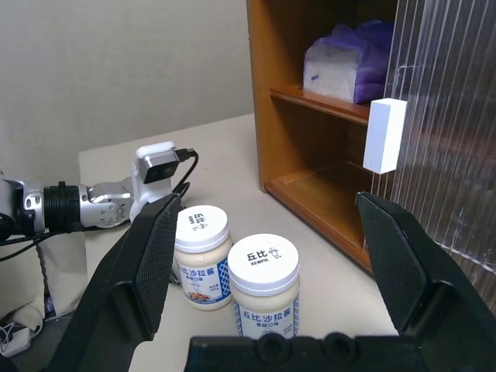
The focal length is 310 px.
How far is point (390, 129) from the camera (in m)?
0.23
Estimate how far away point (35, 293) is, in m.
1.11
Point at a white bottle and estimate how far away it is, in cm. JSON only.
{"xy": [262, 260], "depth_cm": 23.4}
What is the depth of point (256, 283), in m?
0.22
